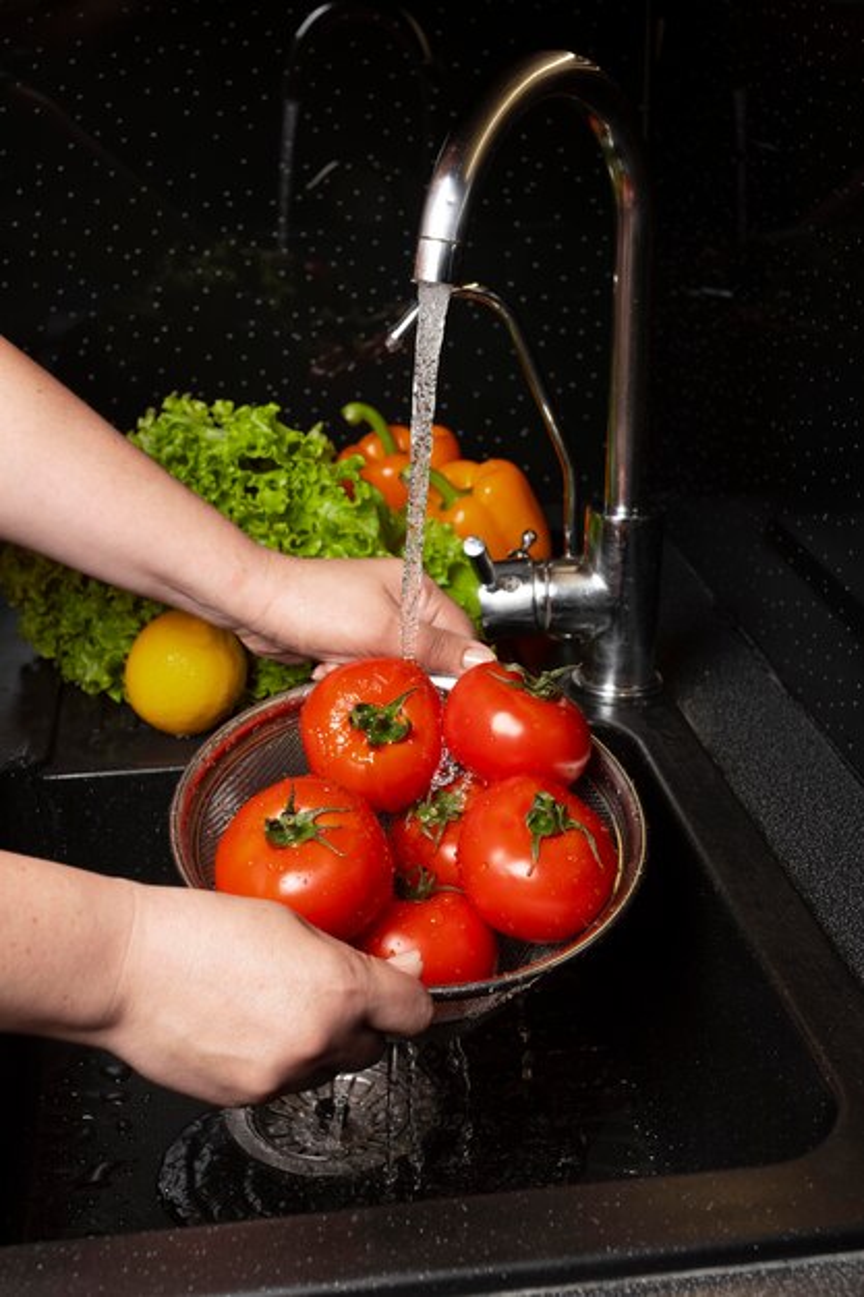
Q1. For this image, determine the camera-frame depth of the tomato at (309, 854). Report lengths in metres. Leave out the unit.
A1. 0.98

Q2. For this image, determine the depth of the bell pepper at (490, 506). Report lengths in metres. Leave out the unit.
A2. 1.34

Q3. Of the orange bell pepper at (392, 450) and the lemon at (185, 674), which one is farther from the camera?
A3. orange bell pepper

